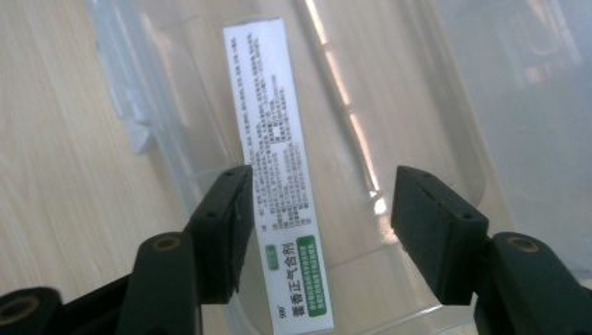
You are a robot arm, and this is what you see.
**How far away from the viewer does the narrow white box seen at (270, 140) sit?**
133 mm.

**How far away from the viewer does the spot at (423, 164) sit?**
235 mm.

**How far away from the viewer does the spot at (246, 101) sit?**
133 mm.

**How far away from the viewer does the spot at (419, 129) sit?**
234 mm.

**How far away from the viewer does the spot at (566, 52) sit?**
233 mm.

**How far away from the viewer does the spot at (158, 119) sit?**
130 mm.

